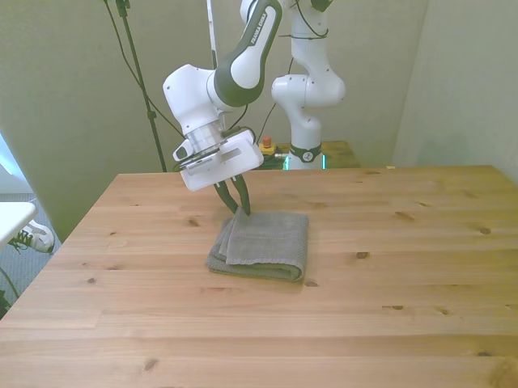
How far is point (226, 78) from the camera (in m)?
0.604
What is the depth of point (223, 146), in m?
0.686
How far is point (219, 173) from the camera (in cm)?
71.5
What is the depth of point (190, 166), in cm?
73.6
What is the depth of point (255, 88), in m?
0.622
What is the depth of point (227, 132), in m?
0.685
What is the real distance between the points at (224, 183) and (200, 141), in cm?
12.4
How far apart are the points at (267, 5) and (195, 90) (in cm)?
23.2
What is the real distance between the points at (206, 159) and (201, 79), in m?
0.171
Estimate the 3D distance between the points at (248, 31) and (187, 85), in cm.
16.1
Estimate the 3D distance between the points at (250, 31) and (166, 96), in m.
0.216
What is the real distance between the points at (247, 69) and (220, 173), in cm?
22.7
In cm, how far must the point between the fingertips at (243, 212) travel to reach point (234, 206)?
2.6
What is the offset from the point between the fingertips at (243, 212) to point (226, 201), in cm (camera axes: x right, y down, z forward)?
-3.9, -2.7, -1.0
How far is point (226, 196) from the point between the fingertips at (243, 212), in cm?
5.8
